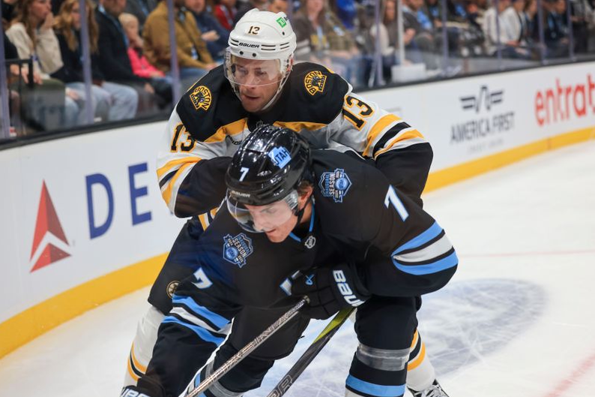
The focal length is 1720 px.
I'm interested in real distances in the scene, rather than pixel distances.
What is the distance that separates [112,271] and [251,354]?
410cm

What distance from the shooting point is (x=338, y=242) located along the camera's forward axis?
13.9 ft

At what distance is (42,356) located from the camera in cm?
727

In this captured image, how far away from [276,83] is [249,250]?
100cm

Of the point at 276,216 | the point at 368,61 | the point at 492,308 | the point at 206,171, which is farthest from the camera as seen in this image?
the point at 368,61

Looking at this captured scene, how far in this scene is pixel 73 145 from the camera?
823cm

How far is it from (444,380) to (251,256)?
234 cm

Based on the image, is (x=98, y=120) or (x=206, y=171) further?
(x=98, y=120)

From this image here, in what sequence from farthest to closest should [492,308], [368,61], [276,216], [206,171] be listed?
1. [368,61]
2. [492,308]
3. [206,171]
4. [276,216]

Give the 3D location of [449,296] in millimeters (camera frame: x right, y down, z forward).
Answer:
(743, 475, 8359)

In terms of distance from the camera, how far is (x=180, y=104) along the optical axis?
5195 millimetres

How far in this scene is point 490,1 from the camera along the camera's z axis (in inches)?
656

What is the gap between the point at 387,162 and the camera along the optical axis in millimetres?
5000

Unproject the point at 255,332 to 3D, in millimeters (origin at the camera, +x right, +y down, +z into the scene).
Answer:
(-113, 364, 4660)

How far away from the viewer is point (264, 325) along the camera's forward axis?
4.64m

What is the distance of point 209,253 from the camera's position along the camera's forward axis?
4.32 m

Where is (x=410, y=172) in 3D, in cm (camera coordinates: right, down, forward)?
(33, -7, 500)

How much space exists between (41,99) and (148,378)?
4.76 meters

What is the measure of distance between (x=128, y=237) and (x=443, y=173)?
5.56m

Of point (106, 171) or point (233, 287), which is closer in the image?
point (233, 287)

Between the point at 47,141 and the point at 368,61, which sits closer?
the point at 47,141

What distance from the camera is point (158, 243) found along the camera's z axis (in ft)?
30.7

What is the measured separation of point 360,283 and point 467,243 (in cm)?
621
